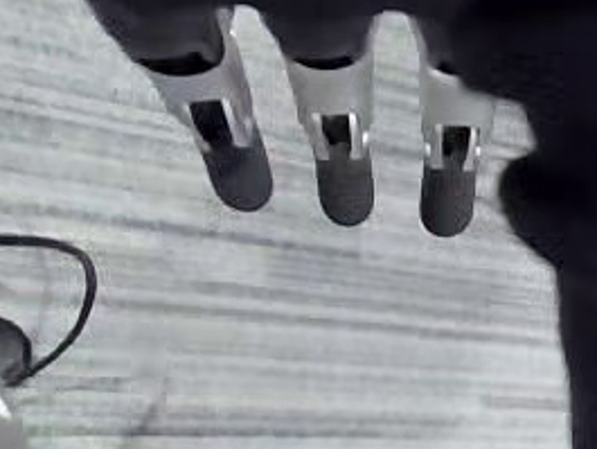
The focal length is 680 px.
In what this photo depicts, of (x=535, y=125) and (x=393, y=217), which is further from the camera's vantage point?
(x=393, y=217)

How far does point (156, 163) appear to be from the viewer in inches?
24.89

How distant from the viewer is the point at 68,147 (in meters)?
0.62

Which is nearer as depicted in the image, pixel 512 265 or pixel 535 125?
pixel 535 125

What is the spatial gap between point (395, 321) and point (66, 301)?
0.28 m

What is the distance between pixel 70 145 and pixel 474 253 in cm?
37.2

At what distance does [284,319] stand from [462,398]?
0.19 m

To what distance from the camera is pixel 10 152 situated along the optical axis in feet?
2.00

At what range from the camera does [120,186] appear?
2.040 feet

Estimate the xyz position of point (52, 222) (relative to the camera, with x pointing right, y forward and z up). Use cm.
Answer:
(-19.1, 60.3, -0.3)

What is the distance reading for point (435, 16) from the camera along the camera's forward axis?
0.08 m

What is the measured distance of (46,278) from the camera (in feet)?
1.94

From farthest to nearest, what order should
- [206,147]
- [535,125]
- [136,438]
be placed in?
[136,438], [206,147], [535,125]

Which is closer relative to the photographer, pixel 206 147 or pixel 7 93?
pixel 206 147

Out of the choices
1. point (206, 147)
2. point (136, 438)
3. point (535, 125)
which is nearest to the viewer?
point (535, 125)

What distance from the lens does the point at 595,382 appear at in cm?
5.6

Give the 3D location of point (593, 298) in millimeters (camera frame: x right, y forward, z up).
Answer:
(25, 53, -6)

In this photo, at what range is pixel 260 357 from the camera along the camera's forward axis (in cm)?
60.6

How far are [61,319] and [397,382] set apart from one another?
0.941 feet

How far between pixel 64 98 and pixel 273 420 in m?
0.32

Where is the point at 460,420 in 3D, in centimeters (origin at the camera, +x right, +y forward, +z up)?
(15.5, 62.6, -18.9)

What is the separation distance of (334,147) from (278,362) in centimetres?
44.3

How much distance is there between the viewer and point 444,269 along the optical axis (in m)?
0.67
